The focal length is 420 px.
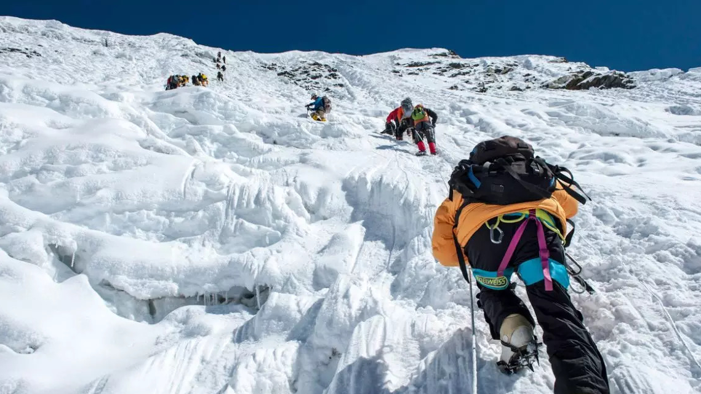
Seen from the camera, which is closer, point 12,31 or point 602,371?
point 602,371

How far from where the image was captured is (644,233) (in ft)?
11.9

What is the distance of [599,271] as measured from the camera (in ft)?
10.6

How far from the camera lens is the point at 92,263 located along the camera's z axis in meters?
3.99

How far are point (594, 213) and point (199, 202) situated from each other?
4.35 metres

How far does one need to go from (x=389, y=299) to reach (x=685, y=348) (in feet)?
6.77

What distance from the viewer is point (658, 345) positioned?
234 centimetres

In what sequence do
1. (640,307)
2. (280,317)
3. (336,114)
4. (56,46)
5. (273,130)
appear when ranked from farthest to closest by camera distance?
(56,46) > (336,114) > (273,130) > (280,317) > (640,307)

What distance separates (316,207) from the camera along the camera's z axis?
5.21 m

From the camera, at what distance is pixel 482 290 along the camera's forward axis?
2.43 metres

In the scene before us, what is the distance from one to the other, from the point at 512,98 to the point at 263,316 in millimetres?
16520

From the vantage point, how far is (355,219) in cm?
503

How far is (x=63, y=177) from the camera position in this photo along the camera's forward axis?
5098mm

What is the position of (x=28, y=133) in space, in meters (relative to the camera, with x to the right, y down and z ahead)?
(-4.38, -0.86, 5.88)

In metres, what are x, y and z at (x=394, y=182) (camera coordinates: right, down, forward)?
(0.59, -0.19, 5.55)

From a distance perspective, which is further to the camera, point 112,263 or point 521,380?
point 112,263

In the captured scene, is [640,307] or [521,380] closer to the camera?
[521,380]

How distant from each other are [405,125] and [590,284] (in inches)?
247

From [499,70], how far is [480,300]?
102 ft

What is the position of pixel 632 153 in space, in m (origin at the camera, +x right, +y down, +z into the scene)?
(5.08, -0.78, 7.34)

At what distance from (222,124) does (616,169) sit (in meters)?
6.70

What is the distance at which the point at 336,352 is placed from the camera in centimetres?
292

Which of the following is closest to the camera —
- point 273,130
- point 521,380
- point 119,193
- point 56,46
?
point 521,380
